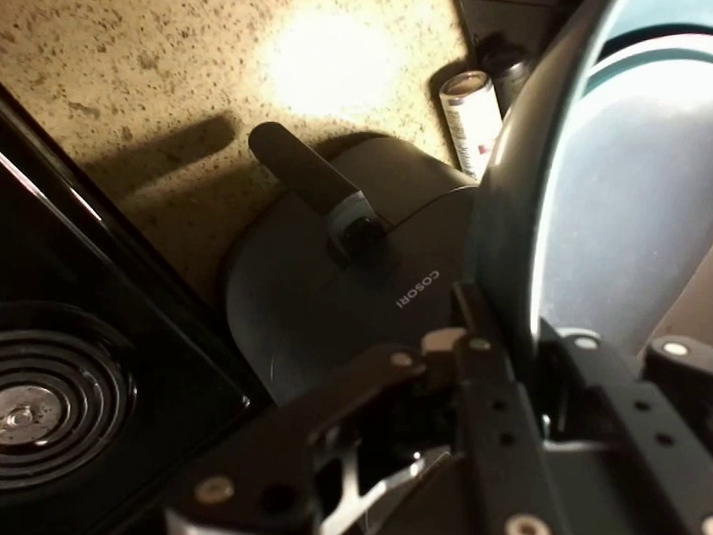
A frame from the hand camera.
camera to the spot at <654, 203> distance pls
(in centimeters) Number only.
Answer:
21.3
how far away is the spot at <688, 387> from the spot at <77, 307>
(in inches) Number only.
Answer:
16.6
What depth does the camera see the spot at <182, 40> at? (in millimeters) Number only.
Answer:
440
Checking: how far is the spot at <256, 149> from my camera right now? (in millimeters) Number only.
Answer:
455
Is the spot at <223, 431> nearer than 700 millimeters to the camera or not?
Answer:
Yes
